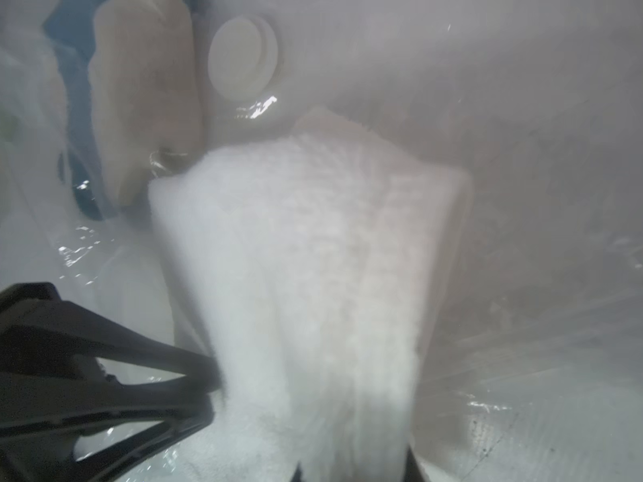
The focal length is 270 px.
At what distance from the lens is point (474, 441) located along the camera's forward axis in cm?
13.3

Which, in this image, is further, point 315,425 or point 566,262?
point 566,262

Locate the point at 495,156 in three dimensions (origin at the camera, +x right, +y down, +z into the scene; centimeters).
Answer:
(8.1, -3.7, 12.6)

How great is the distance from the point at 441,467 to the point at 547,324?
0.086m

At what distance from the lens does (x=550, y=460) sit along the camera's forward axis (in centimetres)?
12.1

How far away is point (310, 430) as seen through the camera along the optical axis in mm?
73

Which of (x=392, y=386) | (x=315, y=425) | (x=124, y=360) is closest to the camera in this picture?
(x=315, y=425)

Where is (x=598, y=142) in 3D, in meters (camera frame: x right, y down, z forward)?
(0.114, -0.038, 0.111)

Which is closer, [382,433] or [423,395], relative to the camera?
[382,433]

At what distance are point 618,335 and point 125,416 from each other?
20.0 centimetres

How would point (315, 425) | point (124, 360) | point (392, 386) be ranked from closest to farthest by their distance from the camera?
point (315, 425)
point (392, 386)
point (124, 360)

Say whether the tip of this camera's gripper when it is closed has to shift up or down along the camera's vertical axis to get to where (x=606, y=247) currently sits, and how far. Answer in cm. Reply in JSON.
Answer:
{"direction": "up", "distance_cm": 4.9}

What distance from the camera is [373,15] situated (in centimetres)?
14.8

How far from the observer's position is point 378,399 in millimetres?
92

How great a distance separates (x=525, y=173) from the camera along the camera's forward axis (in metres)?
0.122

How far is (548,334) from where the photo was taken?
0.120 metres

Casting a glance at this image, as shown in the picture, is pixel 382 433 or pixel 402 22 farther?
pixel 402 22

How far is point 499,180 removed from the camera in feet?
0.413

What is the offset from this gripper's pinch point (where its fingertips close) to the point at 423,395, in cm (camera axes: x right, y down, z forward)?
(4.9, 2.4, 4.8)

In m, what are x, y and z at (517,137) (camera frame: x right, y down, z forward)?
(0.089, -0.043, 0.123)

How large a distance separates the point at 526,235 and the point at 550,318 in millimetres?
35

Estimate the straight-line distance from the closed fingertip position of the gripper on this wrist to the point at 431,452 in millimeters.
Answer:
87

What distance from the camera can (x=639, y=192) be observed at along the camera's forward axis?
0.349 ft

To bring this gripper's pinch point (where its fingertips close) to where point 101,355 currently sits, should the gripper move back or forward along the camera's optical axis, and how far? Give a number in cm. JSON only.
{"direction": "forward", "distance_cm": 2.3}

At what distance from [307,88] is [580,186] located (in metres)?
0.144

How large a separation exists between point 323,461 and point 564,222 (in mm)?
129

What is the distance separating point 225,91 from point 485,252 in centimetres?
19.0
